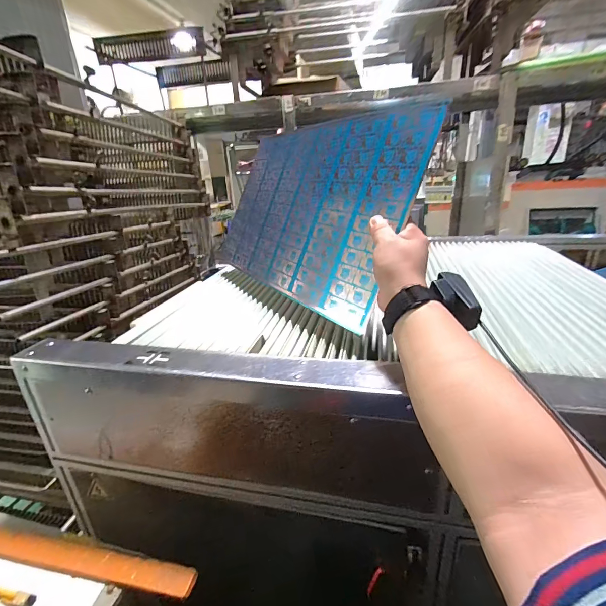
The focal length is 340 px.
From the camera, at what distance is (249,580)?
67.5 centimetres

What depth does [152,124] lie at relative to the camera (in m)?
1.036

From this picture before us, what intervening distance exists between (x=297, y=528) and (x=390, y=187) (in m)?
0.677

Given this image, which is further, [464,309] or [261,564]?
[261,564]

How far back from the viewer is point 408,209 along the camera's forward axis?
42.5cm

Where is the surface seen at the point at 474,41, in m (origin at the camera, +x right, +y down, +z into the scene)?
(0.657, -0.999, 1.312)

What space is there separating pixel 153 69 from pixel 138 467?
1.824 meters

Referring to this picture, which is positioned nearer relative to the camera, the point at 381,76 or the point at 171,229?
the point at 171,229

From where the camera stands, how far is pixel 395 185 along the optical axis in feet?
1.464

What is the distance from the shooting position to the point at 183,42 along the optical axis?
1799mm

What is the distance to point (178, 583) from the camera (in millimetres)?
442

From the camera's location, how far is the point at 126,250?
0.839 m

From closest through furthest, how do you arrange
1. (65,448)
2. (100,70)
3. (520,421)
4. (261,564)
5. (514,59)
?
(520,421) < (65,448) < (261,564) < (100,70) < (514,59)

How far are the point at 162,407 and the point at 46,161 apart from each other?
19.45 inches

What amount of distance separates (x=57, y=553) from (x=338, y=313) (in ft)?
1.728

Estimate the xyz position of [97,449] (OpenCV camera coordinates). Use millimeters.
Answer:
(-310, 221, 518)

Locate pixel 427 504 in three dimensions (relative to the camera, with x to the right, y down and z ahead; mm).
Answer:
(157, 256, 436)

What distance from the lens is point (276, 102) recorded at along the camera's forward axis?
123.2 cm

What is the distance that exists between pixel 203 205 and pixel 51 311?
690 millimetres

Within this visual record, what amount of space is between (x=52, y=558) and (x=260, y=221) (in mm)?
634

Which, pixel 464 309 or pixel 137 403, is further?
pixel 137 403

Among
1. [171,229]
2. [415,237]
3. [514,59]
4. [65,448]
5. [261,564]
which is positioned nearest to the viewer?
[415,237]

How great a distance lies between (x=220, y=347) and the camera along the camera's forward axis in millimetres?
502
